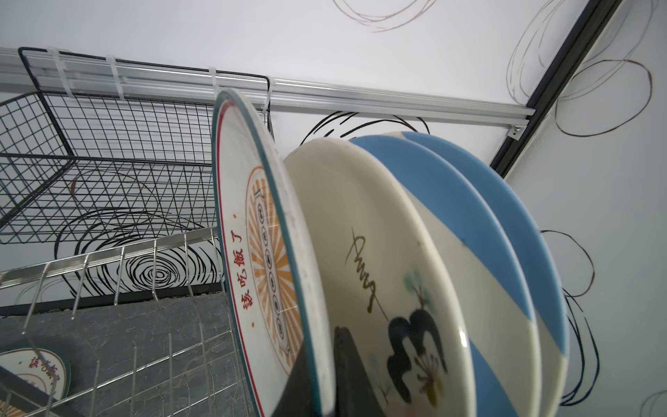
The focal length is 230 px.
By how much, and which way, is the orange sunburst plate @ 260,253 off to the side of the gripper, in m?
Left by 0.044 m
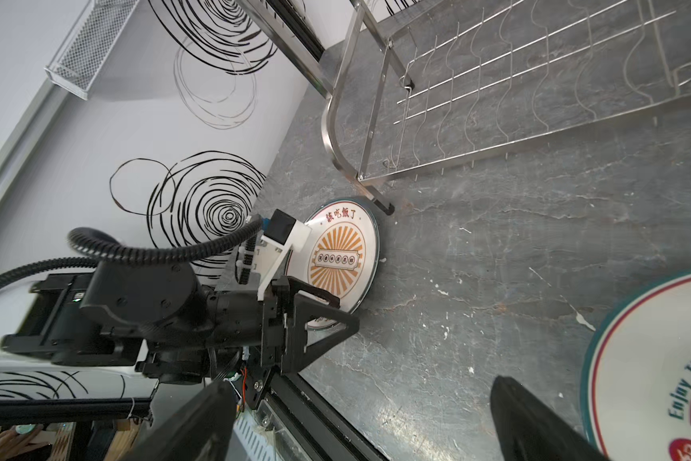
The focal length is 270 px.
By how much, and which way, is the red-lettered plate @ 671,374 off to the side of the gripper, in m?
Right by 0.220 m
